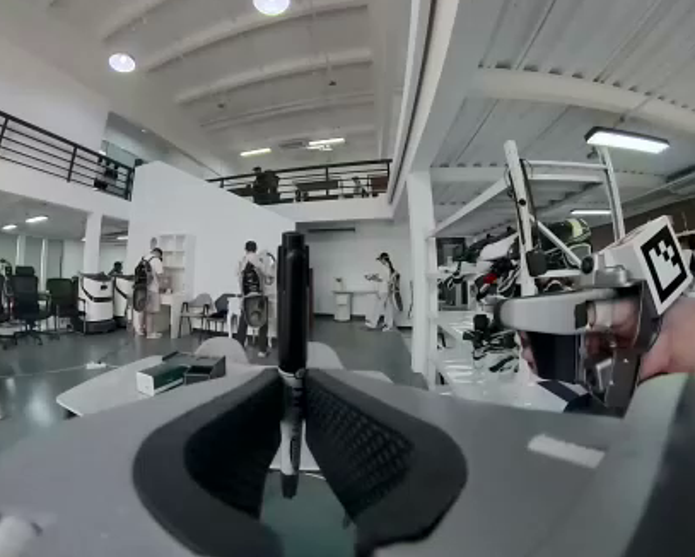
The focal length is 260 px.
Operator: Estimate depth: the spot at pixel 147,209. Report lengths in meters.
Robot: 4.44
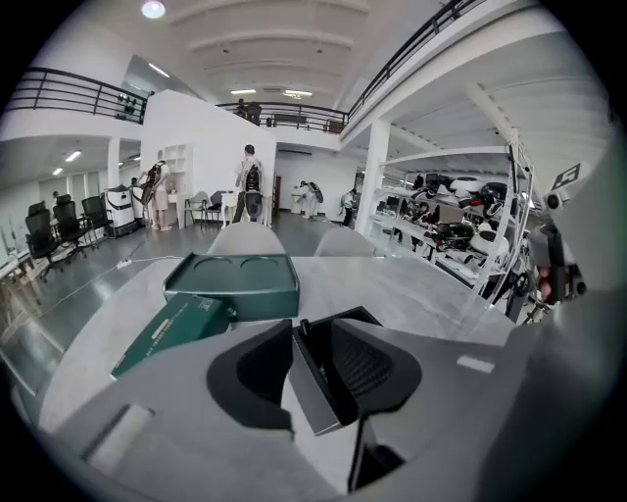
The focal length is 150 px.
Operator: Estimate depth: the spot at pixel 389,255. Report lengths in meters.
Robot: 2.01
